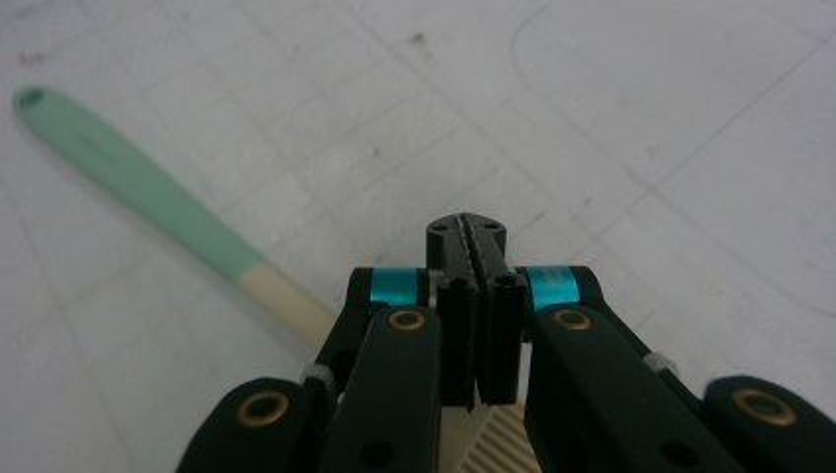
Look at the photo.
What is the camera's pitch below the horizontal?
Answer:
65 degrees
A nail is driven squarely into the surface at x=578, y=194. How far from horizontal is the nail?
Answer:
90 degrees
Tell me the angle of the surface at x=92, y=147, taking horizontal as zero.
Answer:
0 degrees
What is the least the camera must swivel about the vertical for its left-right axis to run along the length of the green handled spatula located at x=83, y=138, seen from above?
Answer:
37 degrees
